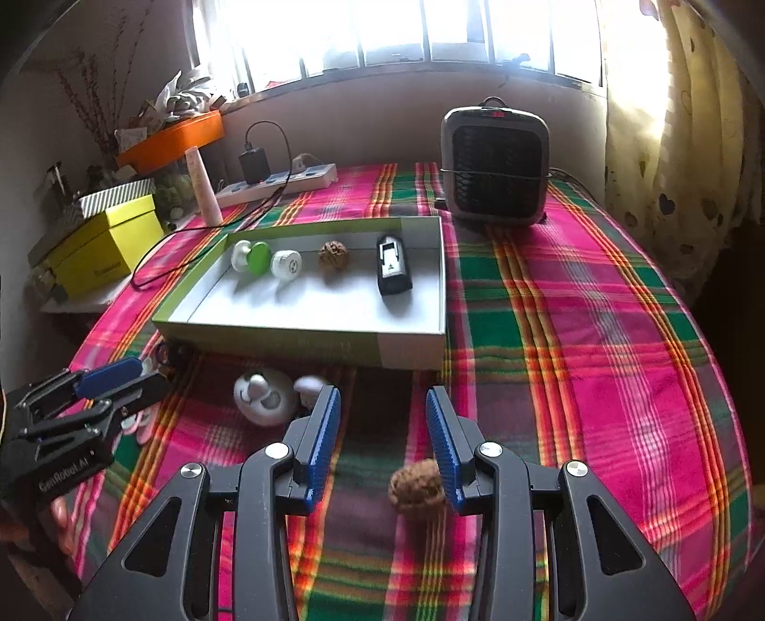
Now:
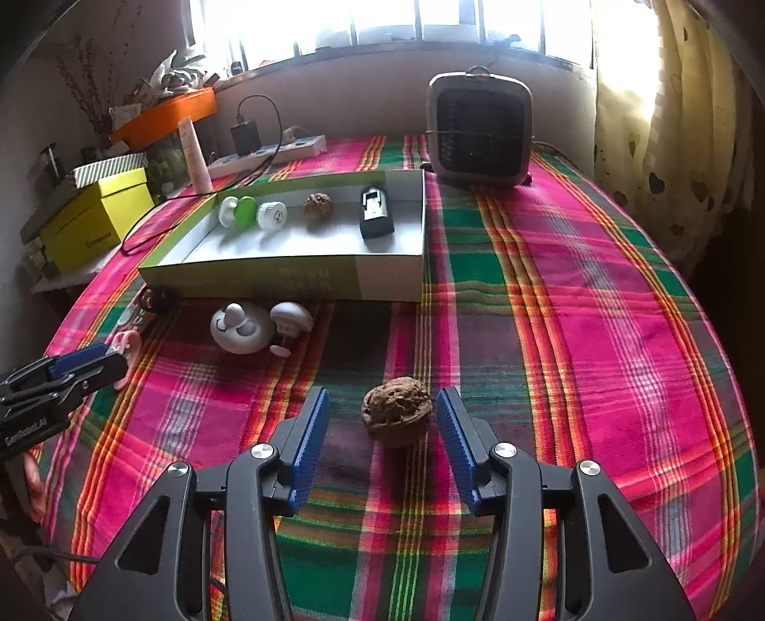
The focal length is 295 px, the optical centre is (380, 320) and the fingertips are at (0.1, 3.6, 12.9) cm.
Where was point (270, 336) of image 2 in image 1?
[294, 407]
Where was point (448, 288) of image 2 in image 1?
[467, 354]
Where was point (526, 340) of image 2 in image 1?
[540, 409]
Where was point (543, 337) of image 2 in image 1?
[557, 404]
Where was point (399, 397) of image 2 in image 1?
[424, 483]
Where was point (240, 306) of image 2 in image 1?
[263, 377]
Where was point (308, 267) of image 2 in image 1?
[330, 340]
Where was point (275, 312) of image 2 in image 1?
[298, 387]
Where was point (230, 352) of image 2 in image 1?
[255, 422]
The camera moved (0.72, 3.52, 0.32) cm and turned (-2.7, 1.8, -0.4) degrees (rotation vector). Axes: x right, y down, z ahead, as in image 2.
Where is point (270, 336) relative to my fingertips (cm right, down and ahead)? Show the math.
Same point in image 1: (294, 407)
Lens distortion: too large to triangulate
Depth by eye ≈ 16.6 cm
Right of the camera ≈ -6.5 cm
Down from the camera ≈ 0.9 cm
Offset = (right, down, depth) - fingertips = (-6.5, 0.9, 16.6) - (0.1, 3.6, 12.9) = (-6.6, -2.7, 3.7) cm
Between the fingers? no
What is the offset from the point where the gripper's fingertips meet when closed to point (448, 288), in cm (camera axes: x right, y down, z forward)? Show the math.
Same point in image 1: (467, 354)
Lens distortion: small
Without the rotation = (467, 354) rotated by (2.7, -1.8, 0.4) degrees = (456, 340)
Shift in y = 340 - 288 = 52 px
Pixels from centre = 340 - 320 = 20 px
Depth = (focal length * move down - pixels from centre * move ahead) / shift = (295 * 3.52 - 20 * 0.32) / 52 = (1038.4 - 6.4) / 52 = 1032 / 52 = 19.8 cm
Right of the camera = (x - centre x) * depth / focal length = (448 - 380) * 19.8 / 295 = 4.6 cm
Down from the camera = (y - centre y) * depth / focal length = (288 - 320) * 19.8 / 295 = -2.1 cm
Offset = (right, down, depth) - fingertips = (4.6, -2.1, 19.8) - (0.1, 3.6, 12.9) = (4.5, -5.7, 6.9) cm
Between the fingers? no
